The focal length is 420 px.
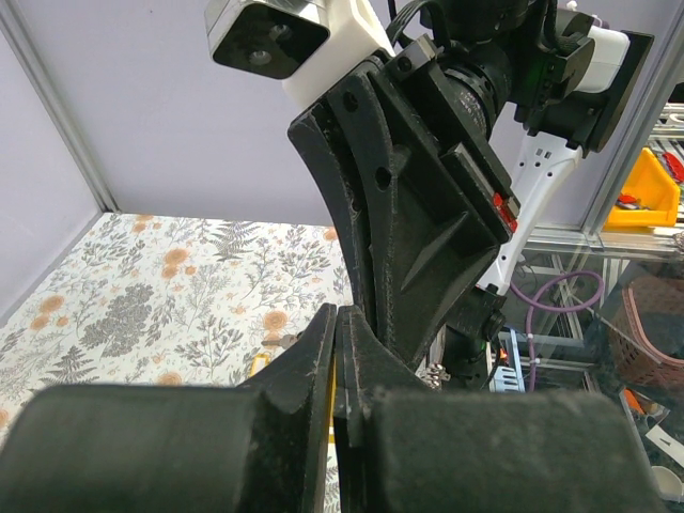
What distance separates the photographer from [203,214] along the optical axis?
93.8 cm

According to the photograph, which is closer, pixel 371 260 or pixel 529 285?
pixel 371 260

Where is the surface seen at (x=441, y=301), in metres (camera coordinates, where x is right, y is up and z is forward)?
(0.042, -0.017, 0.181)

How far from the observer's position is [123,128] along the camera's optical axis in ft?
2.674

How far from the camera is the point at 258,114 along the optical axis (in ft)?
2.482

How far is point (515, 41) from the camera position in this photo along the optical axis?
245 mm

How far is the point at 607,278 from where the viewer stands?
2.480 feet

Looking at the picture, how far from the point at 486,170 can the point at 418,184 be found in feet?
0.102

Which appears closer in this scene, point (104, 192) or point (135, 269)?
point (135, 269)

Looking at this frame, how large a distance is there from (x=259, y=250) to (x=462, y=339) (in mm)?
422

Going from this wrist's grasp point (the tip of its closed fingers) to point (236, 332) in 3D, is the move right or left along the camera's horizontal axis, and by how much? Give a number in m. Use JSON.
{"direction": "left", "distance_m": 0.167}

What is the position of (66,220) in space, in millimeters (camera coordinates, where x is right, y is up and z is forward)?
(-572, 85, 848)

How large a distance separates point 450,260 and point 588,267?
72.5 cm

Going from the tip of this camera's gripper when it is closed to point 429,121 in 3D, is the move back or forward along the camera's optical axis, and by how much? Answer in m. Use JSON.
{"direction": "forward", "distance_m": 0.028}

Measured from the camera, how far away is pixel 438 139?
179mm

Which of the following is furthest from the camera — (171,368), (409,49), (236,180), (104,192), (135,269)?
(104,192)

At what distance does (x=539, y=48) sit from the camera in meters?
0.243

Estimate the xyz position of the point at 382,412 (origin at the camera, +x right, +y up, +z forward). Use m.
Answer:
(0.003, -0.013, 0.037)

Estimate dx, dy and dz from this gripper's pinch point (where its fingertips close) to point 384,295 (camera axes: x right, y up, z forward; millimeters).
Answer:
(19, 6, 14)

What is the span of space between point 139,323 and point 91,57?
477 mm

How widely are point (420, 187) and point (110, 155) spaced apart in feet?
2.882

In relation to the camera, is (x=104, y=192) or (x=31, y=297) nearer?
(x=31, y=297)

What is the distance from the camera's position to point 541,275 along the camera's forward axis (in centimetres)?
74.3

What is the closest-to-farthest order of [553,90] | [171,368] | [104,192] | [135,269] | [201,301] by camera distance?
1. [553,90]
2. [171,368]
3. [201,301]
4. [135,269]
5. [104,192]

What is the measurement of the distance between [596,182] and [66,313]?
3.142 feet

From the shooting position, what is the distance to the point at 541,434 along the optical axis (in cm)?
3.1

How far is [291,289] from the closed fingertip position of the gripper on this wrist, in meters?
0.580
